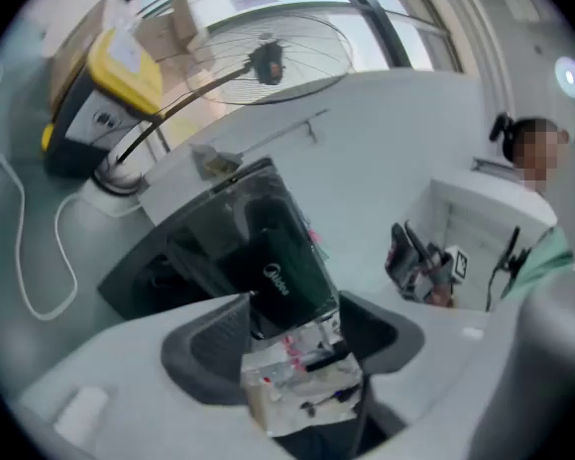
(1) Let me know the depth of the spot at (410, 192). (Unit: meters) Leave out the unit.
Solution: 1.206
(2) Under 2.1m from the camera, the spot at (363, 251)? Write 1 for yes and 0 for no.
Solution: 1
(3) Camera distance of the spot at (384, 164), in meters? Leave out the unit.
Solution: 1.034
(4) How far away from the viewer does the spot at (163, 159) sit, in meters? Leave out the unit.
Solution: 0.732
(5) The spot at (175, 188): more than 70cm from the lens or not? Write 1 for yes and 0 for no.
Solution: 1
